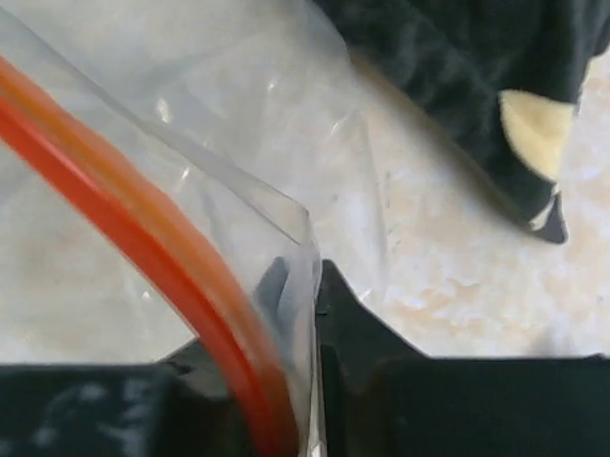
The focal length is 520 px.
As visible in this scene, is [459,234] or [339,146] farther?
[459,234]

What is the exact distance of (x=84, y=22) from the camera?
27.7cm

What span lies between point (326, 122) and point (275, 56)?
0.168 feet

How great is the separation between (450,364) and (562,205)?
41.2cm

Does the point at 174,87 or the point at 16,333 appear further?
the point at 174,87

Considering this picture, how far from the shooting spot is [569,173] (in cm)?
40.6

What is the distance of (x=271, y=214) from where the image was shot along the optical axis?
1.005 ft

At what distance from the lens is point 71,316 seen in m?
0.262

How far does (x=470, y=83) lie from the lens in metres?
0.286

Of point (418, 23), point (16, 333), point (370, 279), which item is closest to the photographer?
point (16, 333)

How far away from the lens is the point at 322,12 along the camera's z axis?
27.2cm

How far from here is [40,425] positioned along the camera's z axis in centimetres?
3.3

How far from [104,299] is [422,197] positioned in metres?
0.205

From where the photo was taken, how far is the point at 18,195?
0.845ft

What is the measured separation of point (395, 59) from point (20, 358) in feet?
0.798

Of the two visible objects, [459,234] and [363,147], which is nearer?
[363,147]

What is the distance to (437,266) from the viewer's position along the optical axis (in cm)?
34.8

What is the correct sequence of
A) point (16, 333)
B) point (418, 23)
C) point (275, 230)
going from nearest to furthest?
point (16, 333)
point (418, 23)
point (275, 230)

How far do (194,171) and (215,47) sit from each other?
0.250 feet

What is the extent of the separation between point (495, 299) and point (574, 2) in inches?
7.81

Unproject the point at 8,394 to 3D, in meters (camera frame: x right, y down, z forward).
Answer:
(-0.019, 0.011, 0.034)

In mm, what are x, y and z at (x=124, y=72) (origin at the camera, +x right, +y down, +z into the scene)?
(-99, -85, 283)

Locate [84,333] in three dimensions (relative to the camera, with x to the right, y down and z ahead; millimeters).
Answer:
(-109, 52, 263)
